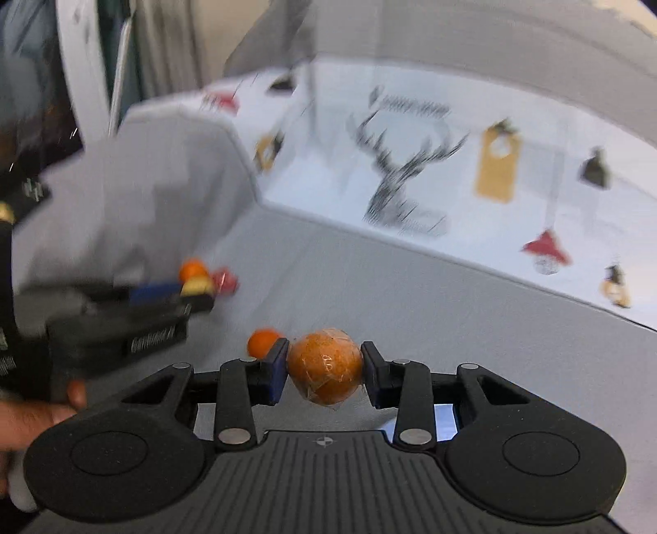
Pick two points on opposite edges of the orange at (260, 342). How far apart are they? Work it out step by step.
Real span ≈ 3.3 cm
Endpoints: (249, 355), (273, 329)
Span in pixels = √((273 − 249)² + (355 − 329)²) = 35 px
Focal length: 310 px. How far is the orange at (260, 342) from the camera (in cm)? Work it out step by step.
Distance = focal length × real span / span in pixels = 310 × 3.3 / 35 = 29.2 cm
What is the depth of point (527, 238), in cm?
36.9
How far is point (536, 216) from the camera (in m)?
0.369
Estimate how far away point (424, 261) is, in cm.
37.2
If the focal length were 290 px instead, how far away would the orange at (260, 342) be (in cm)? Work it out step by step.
Distance = focal length × real span / span in pixels = 290 × 3.3 / 35 = 27.3 cm
